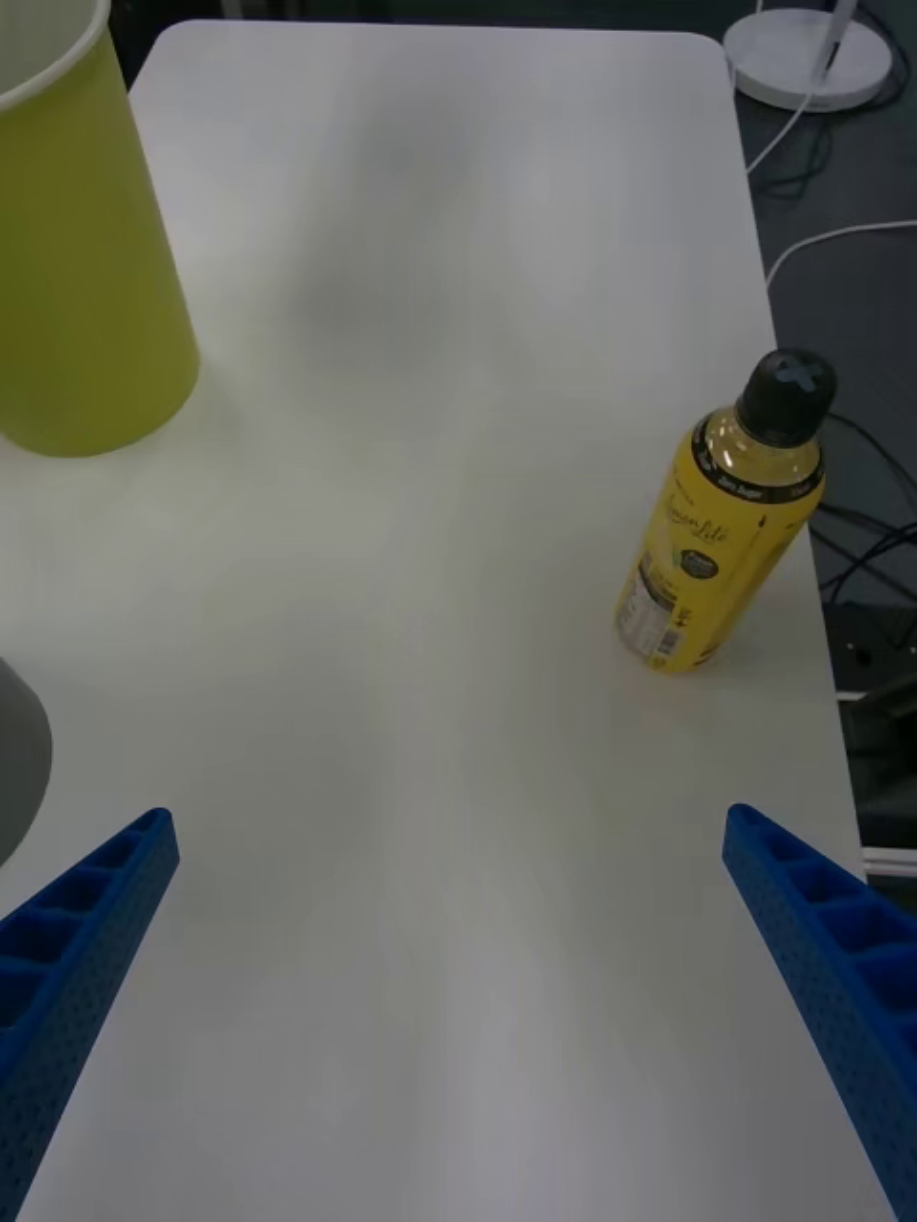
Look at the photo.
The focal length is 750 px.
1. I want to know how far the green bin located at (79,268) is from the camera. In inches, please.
16.4 in
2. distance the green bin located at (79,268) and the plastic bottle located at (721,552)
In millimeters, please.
376 mm
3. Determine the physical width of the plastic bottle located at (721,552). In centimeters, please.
6.3 cm
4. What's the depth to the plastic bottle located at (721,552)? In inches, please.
12.8 in
